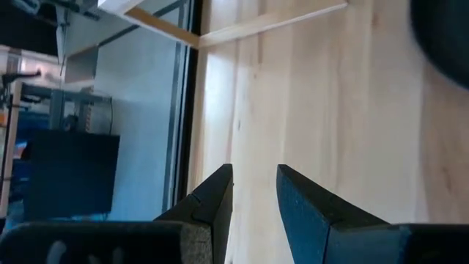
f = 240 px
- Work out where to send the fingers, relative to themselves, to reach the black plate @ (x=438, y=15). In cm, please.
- Right by 15.9 centimetres, then up by 8.1 centimetres, then forward by 12.3 centimetres
